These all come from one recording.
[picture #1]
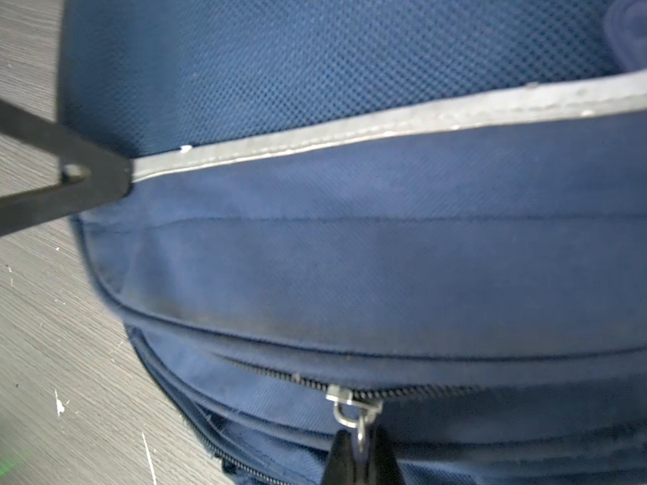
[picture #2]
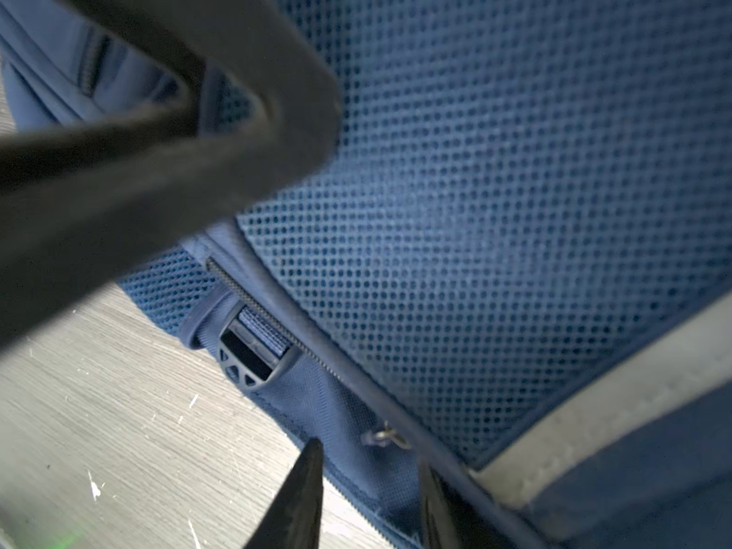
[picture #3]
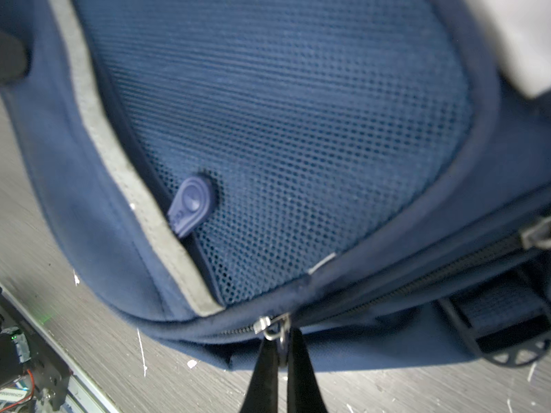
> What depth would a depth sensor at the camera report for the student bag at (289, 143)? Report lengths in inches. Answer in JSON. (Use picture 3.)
{"result_in": 2.8}
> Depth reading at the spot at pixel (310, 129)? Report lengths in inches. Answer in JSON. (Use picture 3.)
{"result_in": 2.7}
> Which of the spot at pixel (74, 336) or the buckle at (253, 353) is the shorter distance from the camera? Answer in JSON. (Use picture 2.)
{"result": "buckle at (253, 353)"}
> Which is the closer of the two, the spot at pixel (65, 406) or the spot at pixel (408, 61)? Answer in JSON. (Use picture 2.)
{"result": "spot at pixel (408, 61)"}
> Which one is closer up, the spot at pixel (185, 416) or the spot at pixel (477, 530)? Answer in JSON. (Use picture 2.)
{"result": "spot at pixel (477, 530)"}
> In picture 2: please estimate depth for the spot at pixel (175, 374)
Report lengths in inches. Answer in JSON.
{"result_in": 8.0}
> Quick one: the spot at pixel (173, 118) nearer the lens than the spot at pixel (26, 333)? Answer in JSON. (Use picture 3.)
{"result": true}
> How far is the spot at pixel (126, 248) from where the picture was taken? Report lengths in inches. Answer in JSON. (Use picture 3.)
{"result_in": 3.8}
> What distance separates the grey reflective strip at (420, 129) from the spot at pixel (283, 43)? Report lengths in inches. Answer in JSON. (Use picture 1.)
{"result_in": 1.8}
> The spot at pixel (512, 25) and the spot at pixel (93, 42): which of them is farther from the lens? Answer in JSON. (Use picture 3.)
{"result": "spot at pixel (93, 42)"}
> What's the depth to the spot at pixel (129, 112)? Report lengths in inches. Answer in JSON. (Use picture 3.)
{"result_in": 3.6}
